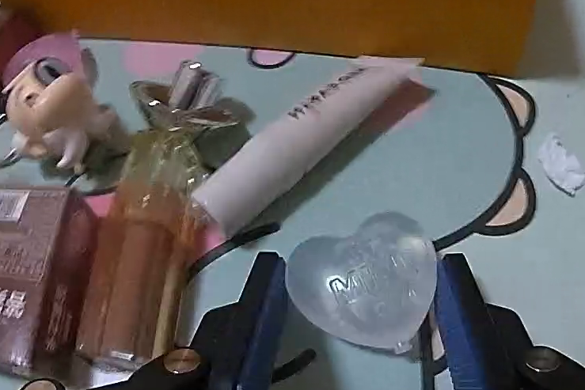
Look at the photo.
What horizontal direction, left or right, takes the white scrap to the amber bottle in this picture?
Left.

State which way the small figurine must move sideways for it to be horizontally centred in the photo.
Right.

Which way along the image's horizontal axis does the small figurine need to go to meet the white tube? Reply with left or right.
Right.

